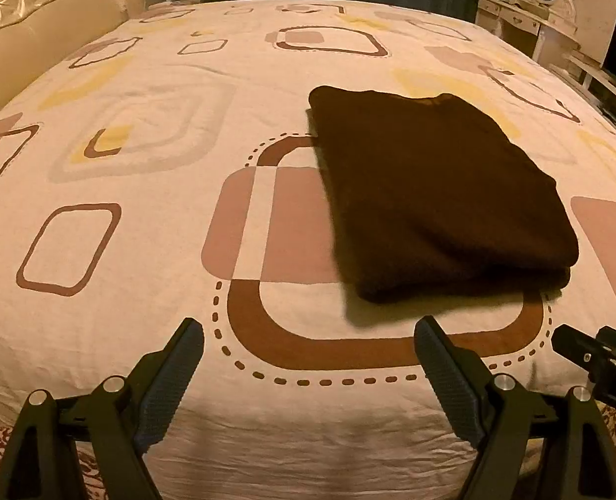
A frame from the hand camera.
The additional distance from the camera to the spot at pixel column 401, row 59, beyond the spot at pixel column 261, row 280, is 31 cm.
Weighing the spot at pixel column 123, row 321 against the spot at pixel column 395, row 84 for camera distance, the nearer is the spot at pixel column 123, row 321.
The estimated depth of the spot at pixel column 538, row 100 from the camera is 46 cm.
